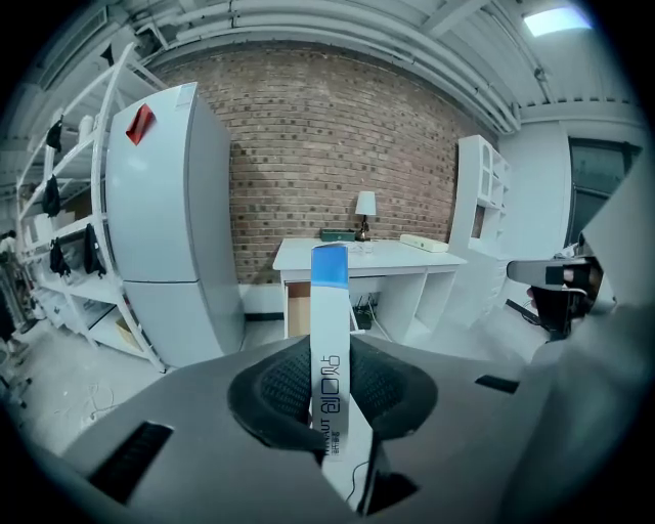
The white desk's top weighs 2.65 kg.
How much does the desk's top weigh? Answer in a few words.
2.65 kg
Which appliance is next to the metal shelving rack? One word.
Fridge
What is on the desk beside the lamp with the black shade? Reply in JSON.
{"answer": "a green box", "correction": "the lamp's shade is white, not black"}
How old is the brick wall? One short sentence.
The photo can't tell me the wall's age.
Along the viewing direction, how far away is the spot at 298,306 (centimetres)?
81.7 cm
